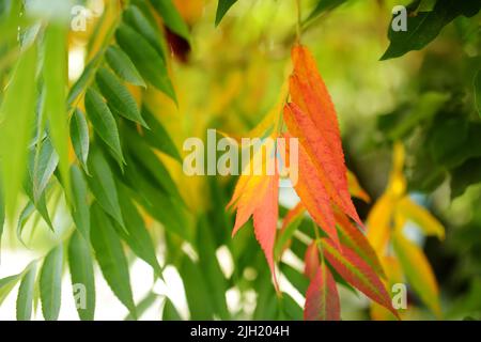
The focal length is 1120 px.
Input: Compare the depth of the green leaf located at (58,94) and the pointed leaflet located at (317,126); which is closer to the camera?
Output: The green leaf.
Input: Measure the width of the pointed leaflet located at (317,126) from the image.
Output: About 2.0 centimetres.
Input: What's the yellow leaf located at (417,271)'s width?
Output: About 1.6 centimetres.
